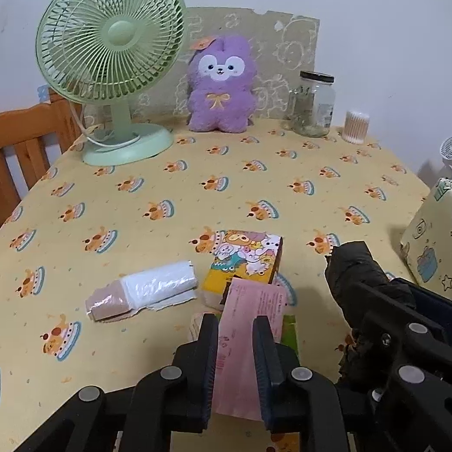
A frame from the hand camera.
the cotton swab tub at <355, 126> z-depth: 49cm
the cartoon-printed tissue pack at <246, 260> z-depth: 21cm
the green fan at <111, 50> z-depth: 23cm
the white wrapped roll at <146, 290> z-depth: 20cm
the purple plush toy at <221, 84> z-depth: 44cm
the yellow tablecloth at <142, 209> z-depth: 30cm
distance the white wrapped roll at <146, 290> to the yellow tablecloth at <142, 209>: 13cm
